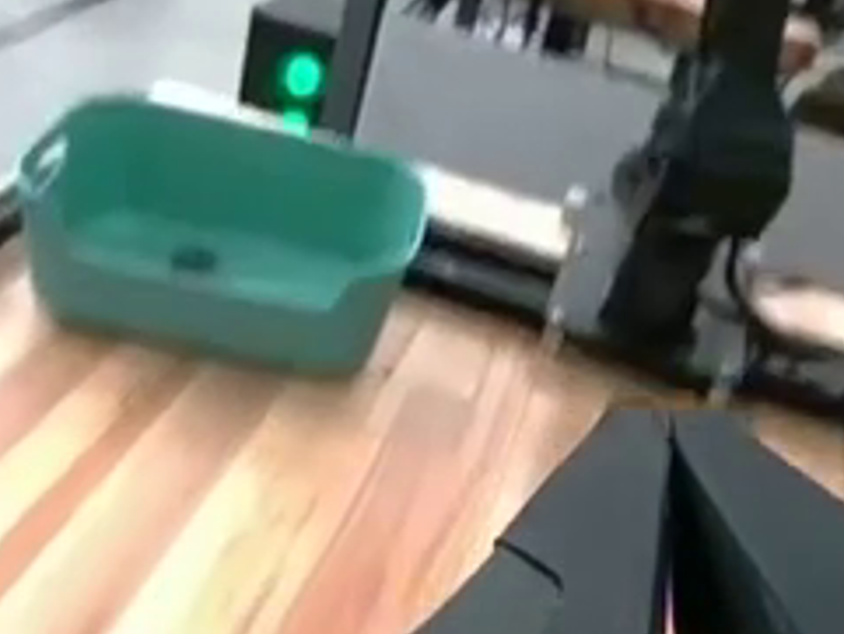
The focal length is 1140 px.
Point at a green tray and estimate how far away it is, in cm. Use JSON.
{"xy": [225, 236], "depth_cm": 69.0}
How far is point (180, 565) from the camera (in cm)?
47.0
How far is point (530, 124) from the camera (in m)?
1.678
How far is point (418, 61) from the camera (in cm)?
169.0
